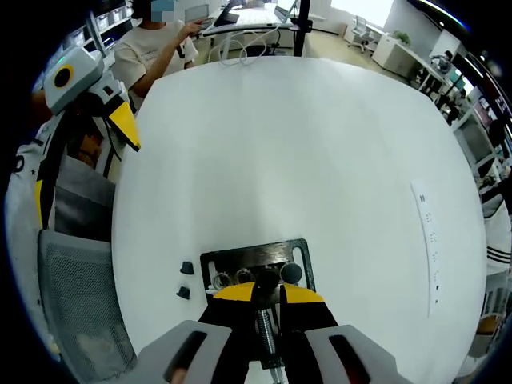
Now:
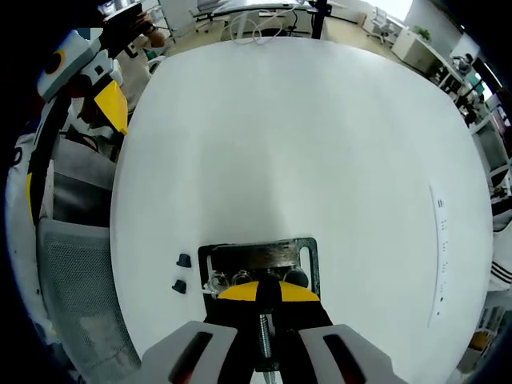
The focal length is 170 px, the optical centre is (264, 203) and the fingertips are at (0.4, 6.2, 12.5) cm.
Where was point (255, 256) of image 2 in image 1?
[252, 255]
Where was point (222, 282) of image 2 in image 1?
[225, 281]
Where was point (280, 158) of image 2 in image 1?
[268, 170]
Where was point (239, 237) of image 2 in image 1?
[234, 242]
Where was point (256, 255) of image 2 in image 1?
[253, 254]
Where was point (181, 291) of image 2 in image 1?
[186, 297]
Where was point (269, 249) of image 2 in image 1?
[264, 248]
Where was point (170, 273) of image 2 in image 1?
[174, 280]
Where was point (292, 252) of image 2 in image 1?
[286, 249]
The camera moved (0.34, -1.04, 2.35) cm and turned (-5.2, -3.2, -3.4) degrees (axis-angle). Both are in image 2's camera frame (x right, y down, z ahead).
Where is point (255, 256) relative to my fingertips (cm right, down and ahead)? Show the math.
Same point in image 1: (252, 255)
Lens distortion: small
With the camera's turn undone = (252, 255) rotated by (5.2, 3.2, 3.4) degrees = (259, 238)
Disparity in y = 238 - 256 = -18 px
Pixels from centre = 238 - 203 = 35 px
Depth = (focal length * move down - pixels from centre * move ahead) / disparity = (170 * (-1.04) - 35 * 2.35) / (-18) = (-176.8 - 82.25) / (-18) = -259.05 / (-18) = 14.4 cm
Right of the camera = (x - centre x) * depth / focal length = (255 - 264) * 14.4 / 170 = -0.8 cm
Down from the camera = (y - centre y) * depth / focal length = (256 - 203) * 14.4 / 170 = 4.5 cm
From the fingertips = (right, down, depth) - fingertips = (-0.8, 4.5, 14.4) - (0.4, 6.2, 12.5) = (-1.2, -1.7, 1.9) cm
If I closed now, would that point be between the fingertips? no
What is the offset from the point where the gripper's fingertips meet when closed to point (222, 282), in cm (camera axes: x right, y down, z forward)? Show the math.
Same point in image 1: (225, 281)
Lens distortion: small
With the camera's turn undone = (225, 281) rotated by (5.2, 3.2, 3.4) degrees = (232, 260)
Disparity in y = 260 - 282 = -22 px
Pixels from centre = 260 - 203 = 57 px
Depth = (focal length * move down - pixels from centre * move ahead) / disparity = (170 * (-1.04) - 57 * 2.35) / (-22) = (-176.8 - 133.95) / (-22) = -310.75 / (-22) = 14.1 cm
Right of the camera ~ -3.8 cm
Down from the camera ~ 7.3 cm
From the fingertips = (right, down, depth) - fingertips = (-3.8, 7.3, 14.1) - (0.4, 6.2, 12.5) = (-4.2, 1.1, 1.6) cm
If I closed now, would that point be between the fingertips? no
